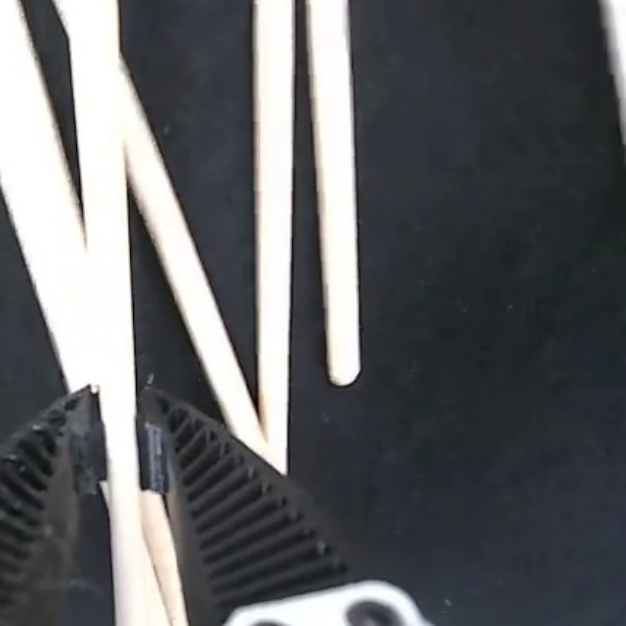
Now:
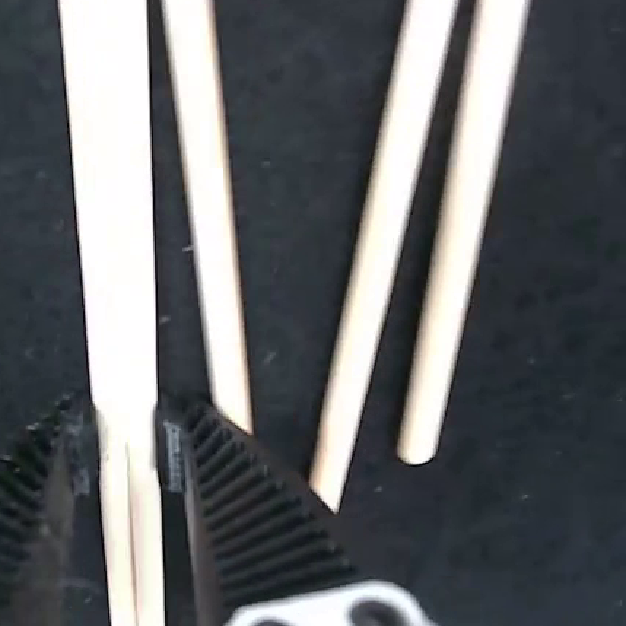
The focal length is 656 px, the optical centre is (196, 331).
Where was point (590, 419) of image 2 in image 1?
[486, 327]
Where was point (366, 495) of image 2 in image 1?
[307, 426]
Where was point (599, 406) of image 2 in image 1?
[491, 313]
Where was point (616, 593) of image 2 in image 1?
[554, 494]
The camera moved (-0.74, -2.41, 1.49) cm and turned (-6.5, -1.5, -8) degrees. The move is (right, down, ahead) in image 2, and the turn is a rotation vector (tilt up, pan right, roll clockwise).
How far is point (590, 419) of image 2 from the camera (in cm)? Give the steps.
In image 1: (486, 327)
Lens distortion: small
With the camera's turn undone = (486, 327) rotated by (6.5, 1.5, 8) degrees = (511, 294)
Parallax in y = 294 - 419 = -125 px
Pixels from centre = 294 - 331 = -37 px
Depth = (focal length * move down - pixels from centre * move ahead) / parallax = (656 * (-2.41) - (-37) * 1.49) / (-125) = (-1580.96 - (-55.13)) / (-125) = -1525.83 / (-125) = 12.2 cm
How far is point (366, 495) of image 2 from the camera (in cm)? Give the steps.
In image 1: (307, 426)
Lens distortion: small
With the camera's turn undone = (307, 426) rotated by (6.5, 1.5, 8) degrees = (314, 367)
Parallax in y = 367 - 495 = -128 px
Pixels from centre = 367 - 331 = 36 px
Depth = (focal length * move down - pixels from centre * move ahead) / parallax = (656 * (-2.41) - 36 * 1.49) / (-128) = (-1580.96 - 53.64) / (-128) = -1634.6 / (-128) = 12.8 cm
